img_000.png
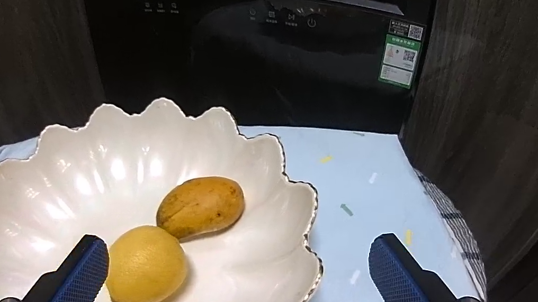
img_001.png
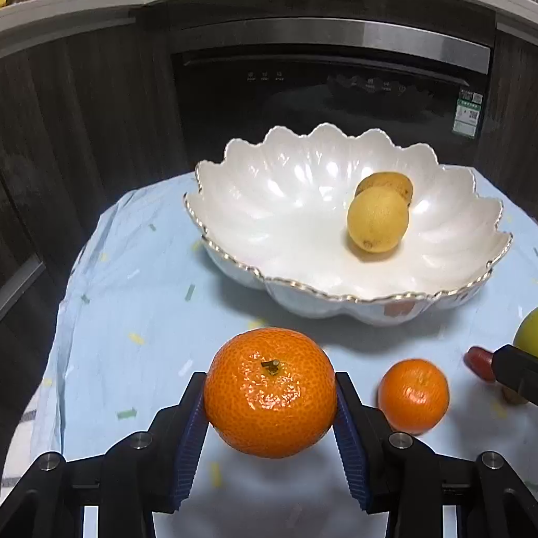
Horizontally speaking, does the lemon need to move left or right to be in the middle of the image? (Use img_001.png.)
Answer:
left
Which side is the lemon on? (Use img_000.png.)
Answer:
left
